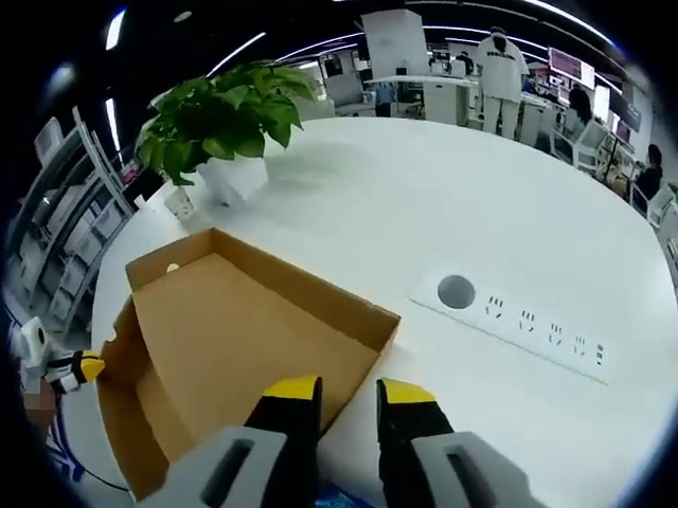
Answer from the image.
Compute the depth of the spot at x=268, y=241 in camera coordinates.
In camera coordinates, the spot at x=268, y=241 has a depth of 32.2 cm.
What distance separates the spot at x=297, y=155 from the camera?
The spot at x=297, y=155 lies at roughly 53.4 cm from the camera.
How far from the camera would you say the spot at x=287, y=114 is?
The range from the camera to the spot at x=287, y=114 is 28.6 cm.
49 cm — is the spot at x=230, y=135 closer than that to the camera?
Yep
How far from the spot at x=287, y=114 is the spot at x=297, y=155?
Measured in 3D, the distance from the spot at x=297, y=155 to the spot at x=287, y=114 is 26.0 cm.
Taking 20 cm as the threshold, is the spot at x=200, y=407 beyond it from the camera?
Nope
